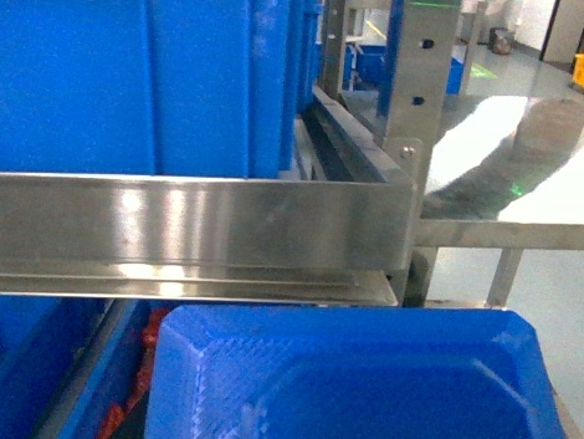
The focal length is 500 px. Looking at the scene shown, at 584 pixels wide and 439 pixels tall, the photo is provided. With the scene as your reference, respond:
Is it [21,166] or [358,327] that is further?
[21,166]

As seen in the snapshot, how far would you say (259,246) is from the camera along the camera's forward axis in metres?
0.370

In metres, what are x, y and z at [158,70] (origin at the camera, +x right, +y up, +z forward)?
(-0.088, 0.098, 0.333)

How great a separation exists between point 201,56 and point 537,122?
86.2cm

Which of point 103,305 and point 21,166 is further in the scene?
point 103,305

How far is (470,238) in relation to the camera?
62.9 centimetres

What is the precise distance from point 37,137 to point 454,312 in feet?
1.128

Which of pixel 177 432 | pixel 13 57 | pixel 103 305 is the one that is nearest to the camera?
pixel 177 432

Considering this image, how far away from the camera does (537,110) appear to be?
108.3 centimetres

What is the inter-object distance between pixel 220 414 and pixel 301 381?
0.039 feet

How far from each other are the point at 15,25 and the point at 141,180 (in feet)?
0.404

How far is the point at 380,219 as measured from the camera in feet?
1.210

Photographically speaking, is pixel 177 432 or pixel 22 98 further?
pixel 22 98

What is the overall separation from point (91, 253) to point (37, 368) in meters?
0.609

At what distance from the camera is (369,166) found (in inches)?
16.79

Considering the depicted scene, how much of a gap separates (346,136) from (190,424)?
0.512 meters

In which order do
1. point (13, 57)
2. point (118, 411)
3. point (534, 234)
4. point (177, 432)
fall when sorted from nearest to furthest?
point (177, 432), point (13, 57), point (534, 234), point (118, 411)

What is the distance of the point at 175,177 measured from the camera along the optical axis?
0.360 metres

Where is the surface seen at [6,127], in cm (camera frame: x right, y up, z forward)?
(-19.7, 6.4, 34.4)

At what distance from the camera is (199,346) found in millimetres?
74

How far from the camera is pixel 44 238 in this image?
35.9 centimetres

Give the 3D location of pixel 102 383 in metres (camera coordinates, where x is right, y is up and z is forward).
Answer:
(-0.287, -0.249, 0.740)

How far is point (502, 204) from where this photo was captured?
672 millimetres
